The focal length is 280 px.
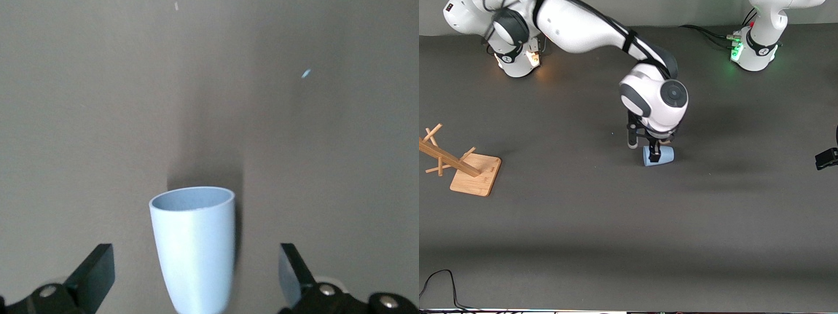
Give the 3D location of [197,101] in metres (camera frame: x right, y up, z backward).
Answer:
(-0.012, 0.058, -0.297)

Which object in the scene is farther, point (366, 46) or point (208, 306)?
point (366, 46)

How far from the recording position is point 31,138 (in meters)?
0.290

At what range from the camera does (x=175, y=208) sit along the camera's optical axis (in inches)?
11.20

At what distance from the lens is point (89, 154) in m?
0.293

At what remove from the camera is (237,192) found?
301 mm

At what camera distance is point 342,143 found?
0.999ft

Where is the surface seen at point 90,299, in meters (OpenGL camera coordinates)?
(-0.052, -0.063, -0.124)

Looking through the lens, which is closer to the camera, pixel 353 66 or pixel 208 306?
pixel 208 306

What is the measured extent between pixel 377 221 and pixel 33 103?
0.389 metres

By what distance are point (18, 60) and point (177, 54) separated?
0.164 metres

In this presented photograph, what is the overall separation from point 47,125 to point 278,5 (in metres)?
0.276

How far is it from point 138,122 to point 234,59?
0.397ft

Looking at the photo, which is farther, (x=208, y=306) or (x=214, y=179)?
(x=214, y=179)

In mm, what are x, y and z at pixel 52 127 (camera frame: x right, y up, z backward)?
(-163, 31, -291)

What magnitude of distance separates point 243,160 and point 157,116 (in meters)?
0.102

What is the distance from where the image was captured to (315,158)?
303 mm

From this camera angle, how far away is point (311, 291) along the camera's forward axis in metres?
0.106

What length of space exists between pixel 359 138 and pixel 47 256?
1.168 ft

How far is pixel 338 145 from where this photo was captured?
0.304 meters

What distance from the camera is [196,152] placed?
298 mm
